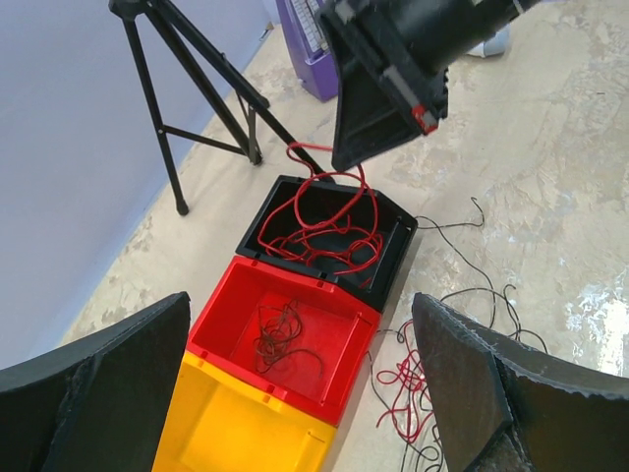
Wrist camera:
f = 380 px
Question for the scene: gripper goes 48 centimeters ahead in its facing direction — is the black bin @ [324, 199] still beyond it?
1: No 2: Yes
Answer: 1
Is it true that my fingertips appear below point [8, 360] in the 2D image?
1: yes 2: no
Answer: 2
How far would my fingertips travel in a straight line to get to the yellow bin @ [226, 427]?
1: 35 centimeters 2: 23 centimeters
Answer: 1
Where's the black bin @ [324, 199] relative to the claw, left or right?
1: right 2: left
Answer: 1
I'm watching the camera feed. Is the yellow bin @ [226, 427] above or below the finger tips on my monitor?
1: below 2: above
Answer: 1
